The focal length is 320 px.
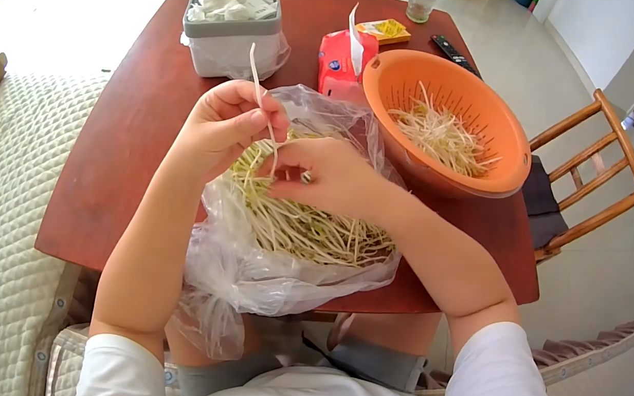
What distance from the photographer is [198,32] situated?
0.394 m

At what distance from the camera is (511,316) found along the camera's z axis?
0.307 m

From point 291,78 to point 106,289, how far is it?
44.3cm

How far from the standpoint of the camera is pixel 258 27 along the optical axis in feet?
1.321

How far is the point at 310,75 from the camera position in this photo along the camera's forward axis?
1.764 ft

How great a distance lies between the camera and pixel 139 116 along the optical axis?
0.438 meters

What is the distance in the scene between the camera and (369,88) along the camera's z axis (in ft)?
1.273

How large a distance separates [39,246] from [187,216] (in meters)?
0.270

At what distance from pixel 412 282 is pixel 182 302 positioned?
0.279 meters

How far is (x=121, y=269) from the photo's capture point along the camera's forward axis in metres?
0.279

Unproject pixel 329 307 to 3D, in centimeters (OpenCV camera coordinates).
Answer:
(1.7, 13.0, 35.9)

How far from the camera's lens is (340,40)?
0.487 metres

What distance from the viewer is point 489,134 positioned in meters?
0.462

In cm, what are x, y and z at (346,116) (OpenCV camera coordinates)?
(3.8, -10.0, 38.1)

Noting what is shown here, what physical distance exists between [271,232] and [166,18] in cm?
56.9

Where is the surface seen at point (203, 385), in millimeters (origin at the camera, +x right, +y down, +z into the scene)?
(-176, 315, 430)

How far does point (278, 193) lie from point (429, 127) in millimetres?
251
